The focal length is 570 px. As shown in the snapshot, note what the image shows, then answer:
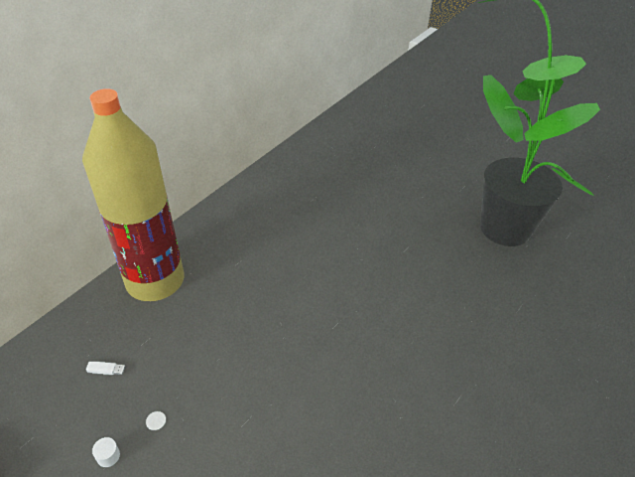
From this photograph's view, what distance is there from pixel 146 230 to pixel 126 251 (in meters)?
0.05

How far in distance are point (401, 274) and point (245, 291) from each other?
234 mm

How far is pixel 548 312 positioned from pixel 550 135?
9.91 inches

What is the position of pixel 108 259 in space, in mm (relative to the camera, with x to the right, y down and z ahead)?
(-484, 49, 1301)

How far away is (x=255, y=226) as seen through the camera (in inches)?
36.56

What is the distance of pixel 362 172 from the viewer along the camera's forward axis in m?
1.03

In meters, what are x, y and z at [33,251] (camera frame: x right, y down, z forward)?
(-0.568, 0.027, 1.115)

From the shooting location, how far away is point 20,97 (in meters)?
0.95

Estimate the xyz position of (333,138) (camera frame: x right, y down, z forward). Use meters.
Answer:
(0.031, -0.192, 1.101)

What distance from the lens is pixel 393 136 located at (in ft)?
3.64

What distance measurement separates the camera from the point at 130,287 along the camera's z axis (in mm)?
804

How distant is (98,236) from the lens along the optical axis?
1.24 metres

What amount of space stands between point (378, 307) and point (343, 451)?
219mm

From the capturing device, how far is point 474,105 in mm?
1188

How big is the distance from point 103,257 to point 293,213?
0.56 m

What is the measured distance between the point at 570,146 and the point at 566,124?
1.294 feet

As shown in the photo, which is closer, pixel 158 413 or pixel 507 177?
pixel 158 413

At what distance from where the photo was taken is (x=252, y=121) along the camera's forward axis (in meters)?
1.51

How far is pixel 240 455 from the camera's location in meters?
0.66
